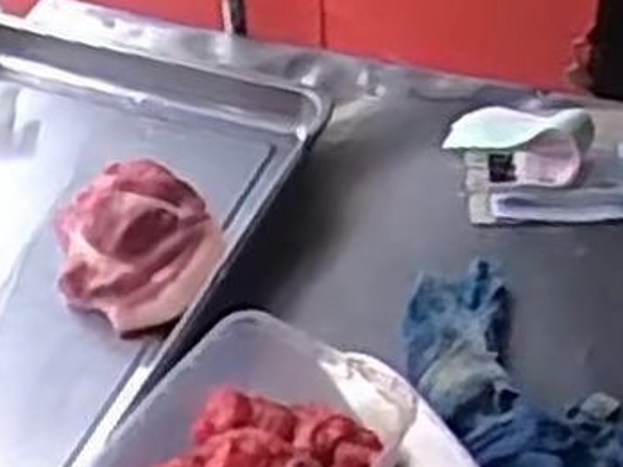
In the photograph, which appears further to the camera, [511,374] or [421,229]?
[421,229]

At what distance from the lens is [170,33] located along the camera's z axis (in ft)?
4.479

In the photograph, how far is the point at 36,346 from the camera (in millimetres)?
1072

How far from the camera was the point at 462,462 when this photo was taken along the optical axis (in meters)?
0.940

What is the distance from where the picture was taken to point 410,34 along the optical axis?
1.976 m

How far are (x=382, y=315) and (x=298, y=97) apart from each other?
246mm

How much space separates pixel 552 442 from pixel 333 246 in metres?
0.267

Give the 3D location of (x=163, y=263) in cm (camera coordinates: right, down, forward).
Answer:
(-11.3, 2.3, 107.1)

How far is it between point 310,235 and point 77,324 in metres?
0.198

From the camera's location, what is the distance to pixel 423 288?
108.8cm

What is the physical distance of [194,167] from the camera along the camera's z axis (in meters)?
1.232

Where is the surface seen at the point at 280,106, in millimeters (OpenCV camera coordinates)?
(-28, -111, 1225)

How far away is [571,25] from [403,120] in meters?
0.695

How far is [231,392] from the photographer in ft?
3.135

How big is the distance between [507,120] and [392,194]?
143 millimetres

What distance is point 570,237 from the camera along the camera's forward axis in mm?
1127

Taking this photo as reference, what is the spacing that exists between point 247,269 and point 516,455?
0.851ft

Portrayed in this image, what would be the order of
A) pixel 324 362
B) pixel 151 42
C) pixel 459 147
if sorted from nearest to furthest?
pixel 324 362
pixel 459 147
pixel 151 42

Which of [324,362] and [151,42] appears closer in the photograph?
[324,362]

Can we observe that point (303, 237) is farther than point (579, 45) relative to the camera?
No

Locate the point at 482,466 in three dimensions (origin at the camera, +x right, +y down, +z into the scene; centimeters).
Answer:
(11.3, 15.4, 93.2)

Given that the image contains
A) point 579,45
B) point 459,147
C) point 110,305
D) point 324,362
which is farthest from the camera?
point 579,45

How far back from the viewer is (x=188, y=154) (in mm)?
1247
